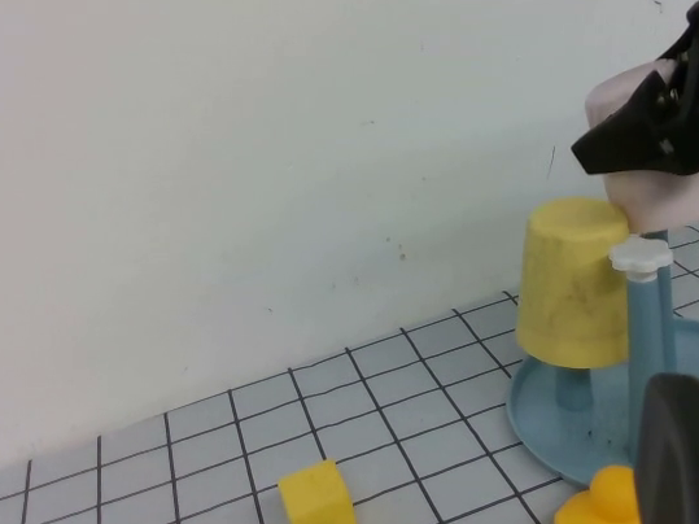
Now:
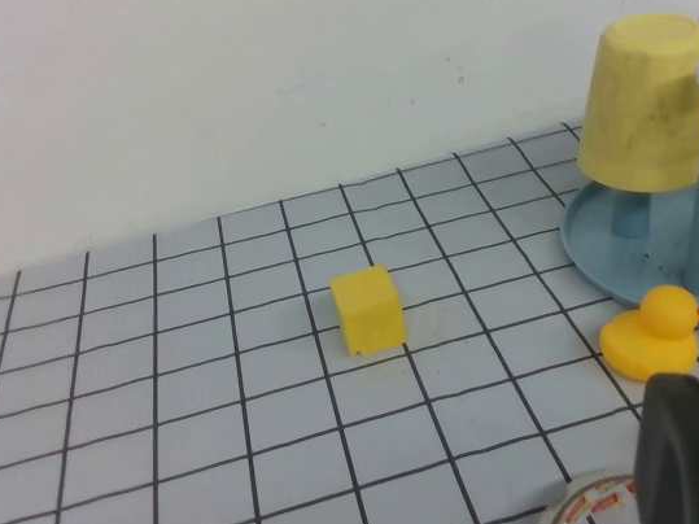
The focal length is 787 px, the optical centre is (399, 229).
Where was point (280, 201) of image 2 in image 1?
[229, 391]
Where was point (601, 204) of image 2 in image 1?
[543, 377]
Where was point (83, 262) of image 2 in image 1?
[25, 472]
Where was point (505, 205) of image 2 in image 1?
[453, 381]
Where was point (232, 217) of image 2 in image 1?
[180, 411]
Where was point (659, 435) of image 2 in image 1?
on the gripper
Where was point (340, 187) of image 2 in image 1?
[289, 371]
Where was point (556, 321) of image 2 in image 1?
[512, 506]
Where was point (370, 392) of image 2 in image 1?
out of view
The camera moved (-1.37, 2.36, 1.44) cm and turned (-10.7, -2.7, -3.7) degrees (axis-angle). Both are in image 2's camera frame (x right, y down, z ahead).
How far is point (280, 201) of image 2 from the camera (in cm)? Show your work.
Same point in image 1: (229, 391)
Lens distortion: small
With the camera's turn undone = (229, 391) rotated by (10.7, 2.7, 3.7) degrees = (265, 231)
Shift in y = 231 - 201 = 30 px
Pixels from centre = 231 - 229 = 2 px
Depth = (focal length · move down - pixels from centre · move ahead) / shift = (787 · 2.36 - 2 · 1.44) / 30 = (1857.32 - 2.88) / 30 = 1854.44 / 30 = 61.8 cm
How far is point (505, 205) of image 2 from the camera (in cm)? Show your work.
Same point in image 1: (453, 381)
Lens distortion: small
With the camera's turn undone = (453, 381) rotated by (10.7, 2.7, 3.7) degrees = (484, 237)
Shift in y = 237 - 205 = 32 px
Pixels from centre = 237 - 229 = 8 px
Depth = (focal length · move down - pixels from centre · move ahead) / shift = (787 · 2.36 - 8 · 1.44) / 32 = (1857.32 - 11.52) / 32 = 1845.8 / 32 = 57.7 cm
